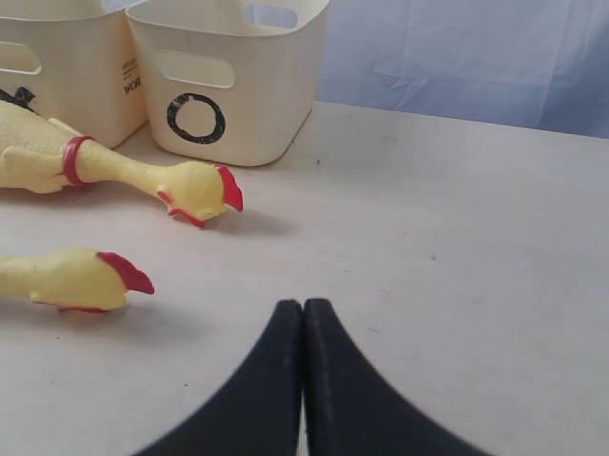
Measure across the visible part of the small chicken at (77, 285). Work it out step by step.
Actual span ≈ 4.1 cm
Endpoints: (77, 248), (77, 310)
Span in pixels = 310 - 248 = 62 px
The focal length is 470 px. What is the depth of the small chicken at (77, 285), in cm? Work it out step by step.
Depth = focal length * actual span / span in pixels = 470 * 4.1 / 62 = 31.1 cm
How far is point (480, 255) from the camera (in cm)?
41.9
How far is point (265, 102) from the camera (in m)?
0.467
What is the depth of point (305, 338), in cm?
9.5
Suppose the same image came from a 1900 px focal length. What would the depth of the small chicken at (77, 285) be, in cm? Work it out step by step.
Depth = focal length * actual span / span in pixels = 1900 * 4.1 / 62 = 125.6 cm
